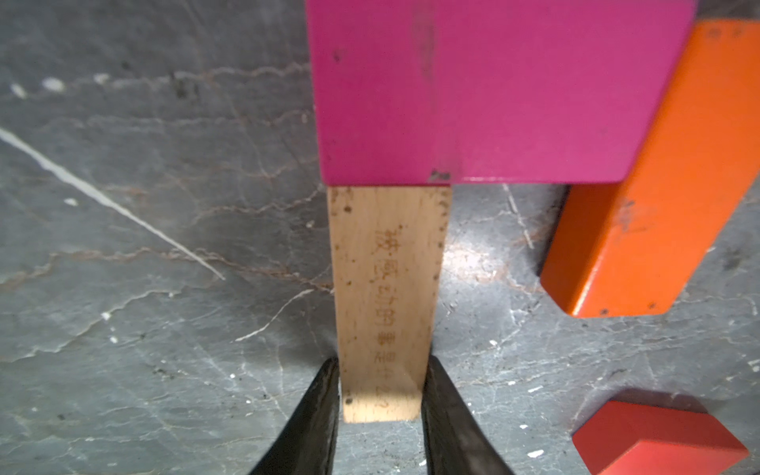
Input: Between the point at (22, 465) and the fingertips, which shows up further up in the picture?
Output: The fingertips.
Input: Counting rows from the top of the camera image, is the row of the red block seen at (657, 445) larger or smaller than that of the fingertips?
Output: Larger.
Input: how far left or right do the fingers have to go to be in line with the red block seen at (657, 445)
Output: Right by 0.109m.
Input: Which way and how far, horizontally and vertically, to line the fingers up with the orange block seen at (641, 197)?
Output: Right by 0.054m / up by 0.068m.
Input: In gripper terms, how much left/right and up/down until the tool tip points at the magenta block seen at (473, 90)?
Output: Right by 0.015m / up by 0.087m.
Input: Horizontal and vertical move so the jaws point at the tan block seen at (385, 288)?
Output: Right by 0.001m / up by 0.048m.
